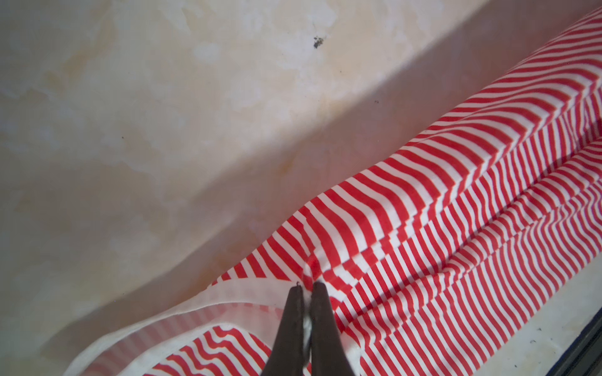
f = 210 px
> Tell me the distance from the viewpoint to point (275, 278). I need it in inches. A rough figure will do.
5 in.
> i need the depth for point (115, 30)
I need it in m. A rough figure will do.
0.13 m.
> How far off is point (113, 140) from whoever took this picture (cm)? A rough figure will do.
13 cm.
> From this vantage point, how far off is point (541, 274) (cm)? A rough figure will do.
20 cm.
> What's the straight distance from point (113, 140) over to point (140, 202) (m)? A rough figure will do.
0.04 m.
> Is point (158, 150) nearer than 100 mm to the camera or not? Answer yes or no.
No.
